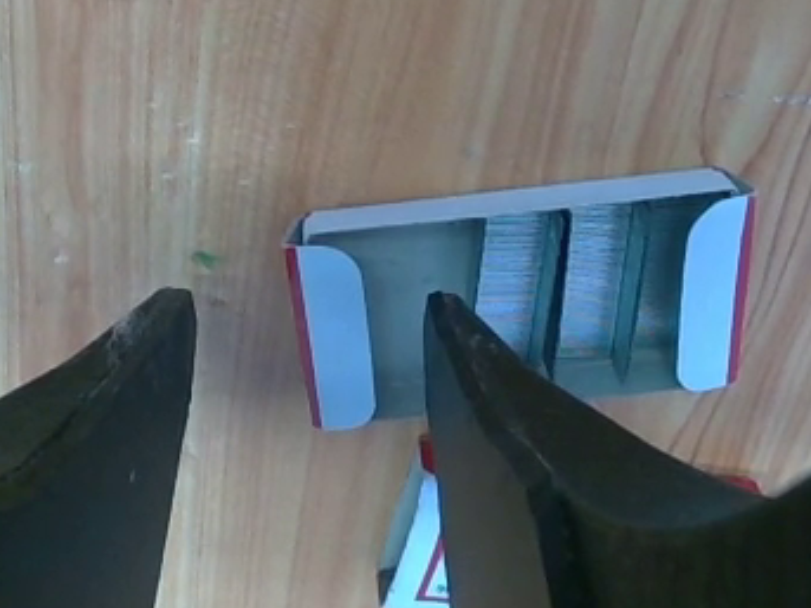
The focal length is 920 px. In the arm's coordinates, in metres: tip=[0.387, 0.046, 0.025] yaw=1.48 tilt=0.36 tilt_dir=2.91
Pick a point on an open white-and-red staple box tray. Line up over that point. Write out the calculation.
Open white-and-red staple box tray: at (516, 301)
Spot straight below the gripper: (305, 313)
Gap right in the picture ≈ 0.035 m
Gap up in the picture ≈ 0.000 m
Picture right, in the arm's axes = (cos(yaw), sin(yaw)) = (cos(1.48), sin(1.48)) = (0.091, 0.996)
Picture up, in the arm's axes = (-sin(yaw), cos(yaw)) = (-0.996, 0.091)
Move = gap right * picture right + gap up * picture up = 0.035 * (0.091, 0.996) + 0.000 * (-0.996, 0.091) = (0.003, 0.035) m
Target = tip + move = (0.387, 0.046) + (0.003, 0.035) = (0.390, 0.081) m
Distance to move = sqrt(0.003^2 + 0.035^2) = 0.035 m
Lined up before moving (within 0.02 m)? 0.035 >= 0.02, so no
